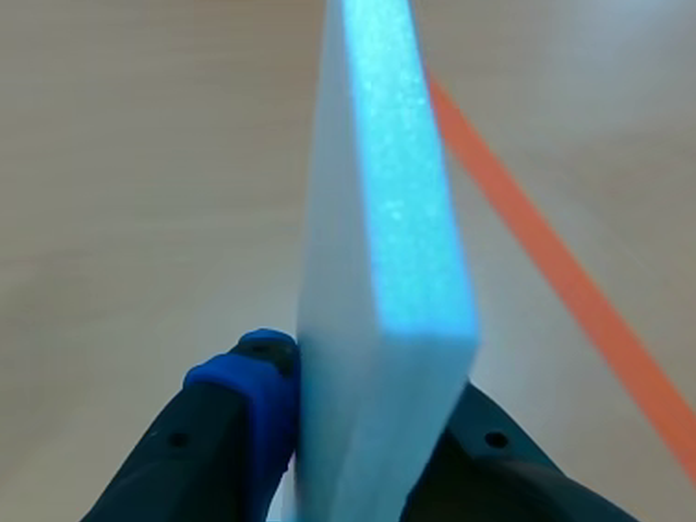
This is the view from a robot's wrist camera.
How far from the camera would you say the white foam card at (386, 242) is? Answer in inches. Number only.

2.3

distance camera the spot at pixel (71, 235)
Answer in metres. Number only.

0.296

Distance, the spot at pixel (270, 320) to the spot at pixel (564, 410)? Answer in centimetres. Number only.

11.7

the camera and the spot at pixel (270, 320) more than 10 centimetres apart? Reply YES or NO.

YES

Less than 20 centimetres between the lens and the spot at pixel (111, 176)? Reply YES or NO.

NO

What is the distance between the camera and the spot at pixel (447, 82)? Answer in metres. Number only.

0.413

